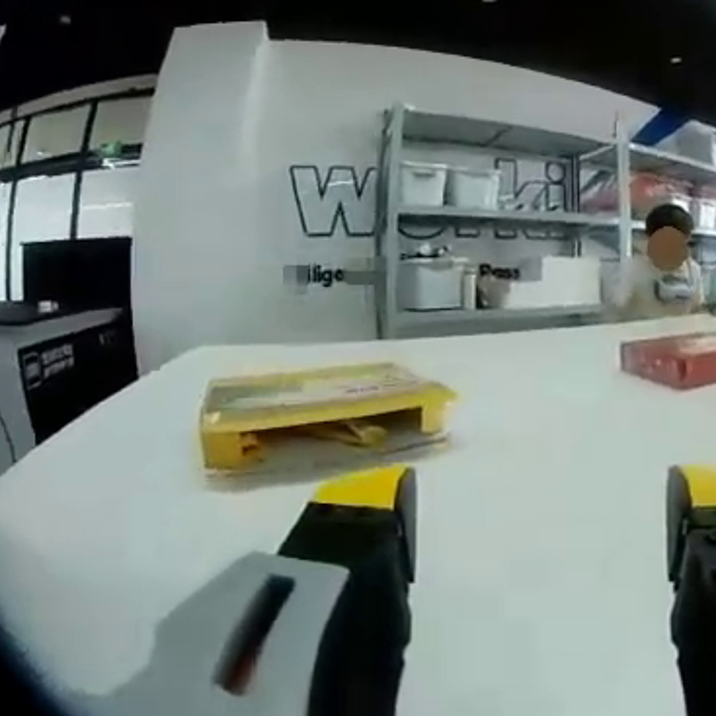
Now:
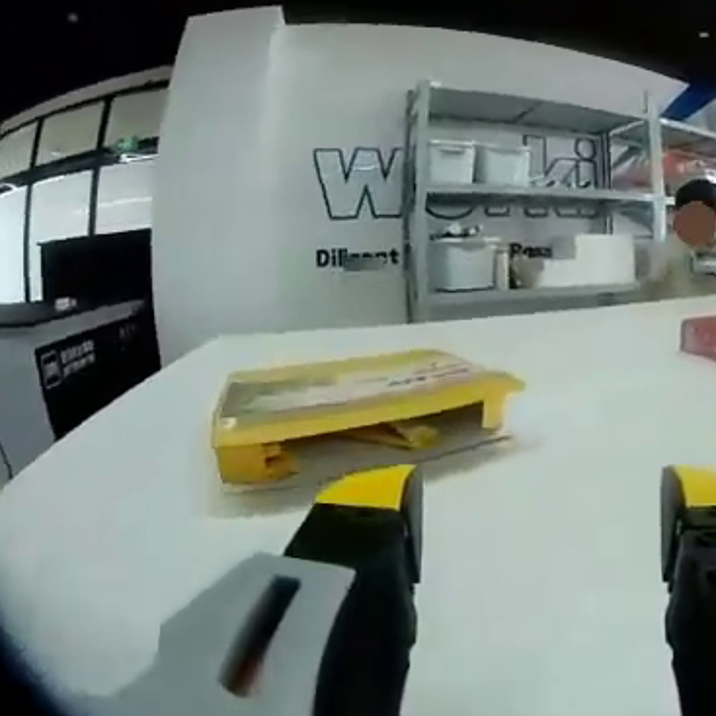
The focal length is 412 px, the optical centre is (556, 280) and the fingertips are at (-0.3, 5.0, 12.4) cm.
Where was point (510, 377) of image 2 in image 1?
[444, 388]
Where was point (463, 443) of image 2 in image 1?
[403, 444]
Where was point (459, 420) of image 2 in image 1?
[399, 423]
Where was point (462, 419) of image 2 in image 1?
[401, 422]
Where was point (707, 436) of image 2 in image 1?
[635, 448]
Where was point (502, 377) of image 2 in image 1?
[438, 387]
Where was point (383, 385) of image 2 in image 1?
[343, 391]
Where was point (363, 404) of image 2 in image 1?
[323, 406]
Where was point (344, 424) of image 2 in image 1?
[305, 419]
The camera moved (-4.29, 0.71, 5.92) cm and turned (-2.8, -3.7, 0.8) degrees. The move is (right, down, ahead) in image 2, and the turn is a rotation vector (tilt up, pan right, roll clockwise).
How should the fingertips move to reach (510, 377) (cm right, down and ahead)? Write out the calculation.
Match in image 1: (444, 388)
Lens distortion: too large to triangulate
Depth ≈ 33.6 cm
Right of the camera ≈ -3.9 cm
Down from the camera ≈ 8.1 cm
From the fingertips = (right, down, depth) - fingertips = (-3.9, 8.1, 33.6) - (-0.3, 5.0, 12.4) = (-3.6, 3.1, 21.2) cm
Between the fingers? no
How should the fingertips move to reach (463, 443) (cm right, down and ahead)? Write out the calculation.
Match in image 1: (403, 444)
Lens distortion: too large to triangulate
Depth ≈ 30.9 cm
Right of the camera ≈ -7.6 cm
Down from the camera ≈ 13.2 cm
From the fingertips = (right, down, depth) - fingertips = (-7.6, 13.2, 30.9) - (-0.3, 5.0, 12.4) = (-7.3, 8.2, 18.5) cm
Between the fingers? no
